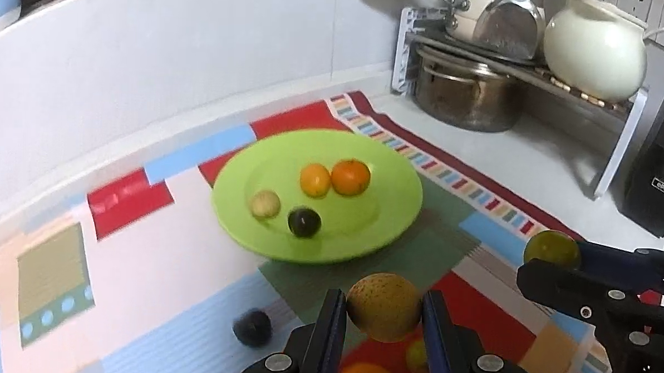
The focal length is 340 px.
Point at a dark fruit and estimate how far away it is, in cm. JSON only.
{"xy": [304, 222], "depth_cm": 29.5}
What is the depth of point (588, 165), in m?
0.50
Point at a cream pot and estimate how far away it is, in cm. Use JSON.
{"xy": [594, 55], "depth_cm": 33.2}
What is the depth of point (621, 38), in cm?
30.4
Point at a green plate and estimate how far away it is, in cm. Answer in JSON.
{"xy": [382, 219], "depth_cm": 33.4}
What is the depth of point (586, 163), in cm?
50.7
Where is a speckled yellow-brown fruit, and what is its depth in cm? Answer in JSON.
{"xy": [383, 306], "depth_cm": 11.6}
